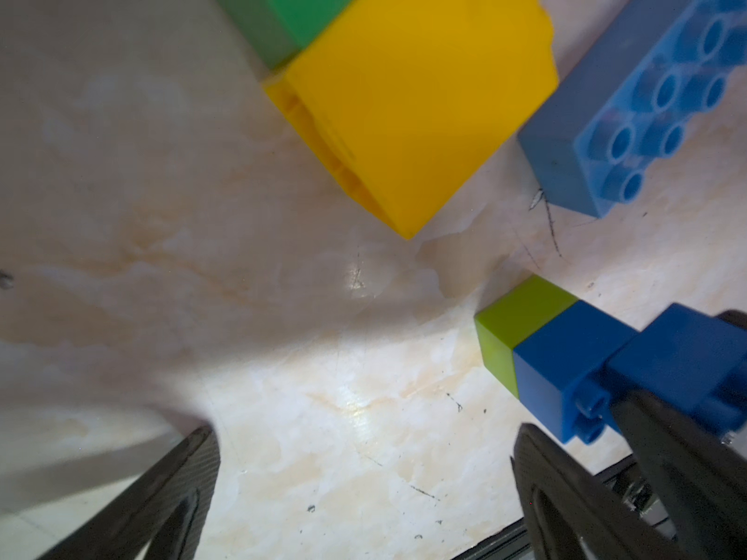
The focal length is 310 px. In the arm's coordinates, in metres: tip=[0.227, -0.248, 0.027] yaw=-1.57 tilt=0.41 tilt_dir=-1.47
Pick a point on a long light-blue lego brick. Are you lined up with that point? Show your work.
Long light-blue lego brick: at (651, 74)
Spot straight below the gripper: (339, 397)
Offset right in the image ≈ 0.081 m
Offset up in the image ≈ 0.094 m
Image right, in the arm's axes = (cos(yaw), sin(yaw)) = (cos(-1.57), sin(-1.57)) = (0.001, -1.000)
Image up, in the arm's axes = (-sin(yaw), cos(yaw)) = (1.000, 0.001)
Move = offset right × image right + offset up × image up = 0.081 × (0.001, -1.000) + 0.094 × (1.000, 0.001) = (0.094, -0.081) m
Target = tip + move = (0.227, -0.248) + (0.094, -0.081) = (0.321, -0.329) m
Distance to move = √(0.094² + (-0.081)²) = 0.124 m
Lined up (within 0.02 m)? 0.124 ≥ 0.02, so no
